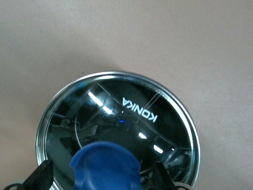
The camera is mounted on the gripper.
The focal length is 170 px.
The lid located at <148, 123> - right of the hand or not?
Yes

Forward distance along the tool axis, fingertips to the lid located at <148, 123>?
22 mm from the fingertips.

